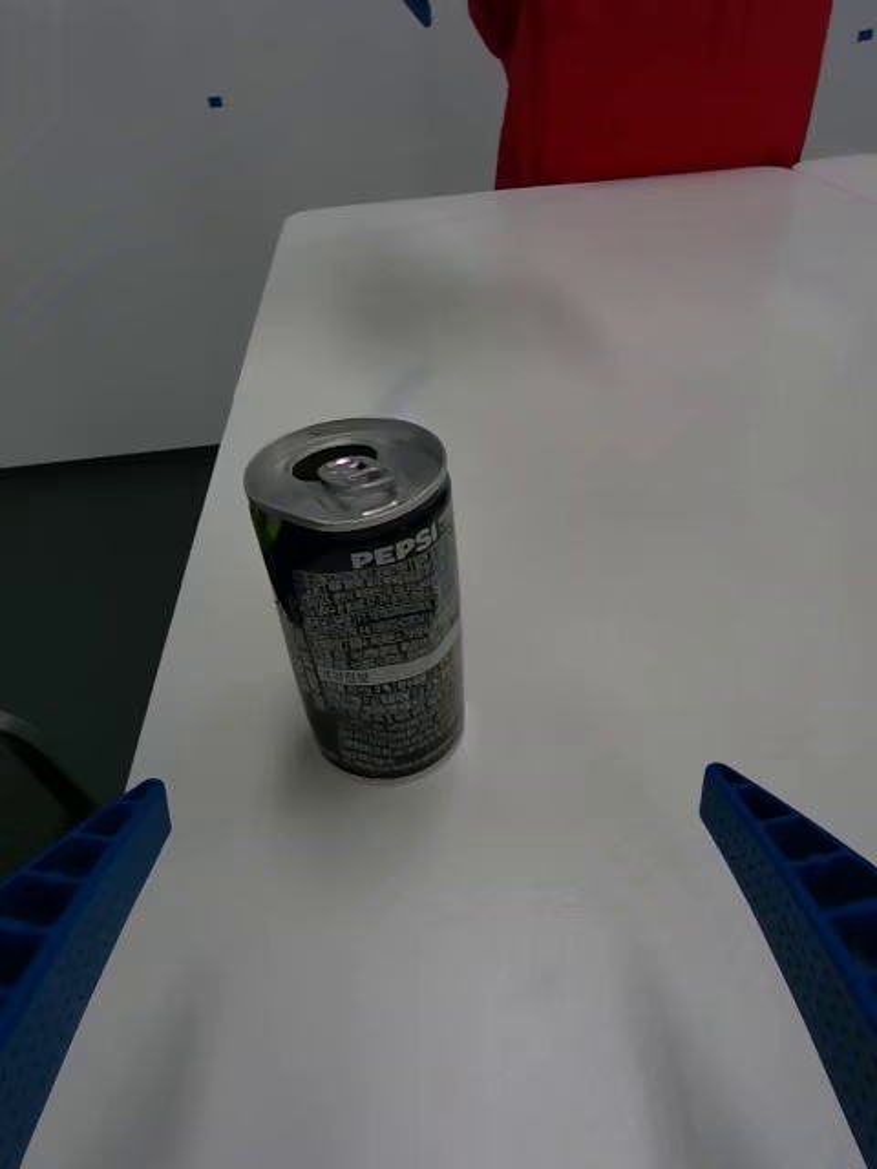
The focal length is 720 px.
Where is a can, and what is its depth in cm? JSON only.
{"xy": [360, 598], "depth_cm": 17.7}
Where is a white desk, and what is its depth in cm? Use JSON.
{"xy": [622, 366], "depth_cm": 45.1}
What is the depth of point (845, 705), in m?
0.237
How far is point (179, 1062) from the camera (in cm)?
16.6
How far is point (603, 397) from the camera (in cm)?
41.8
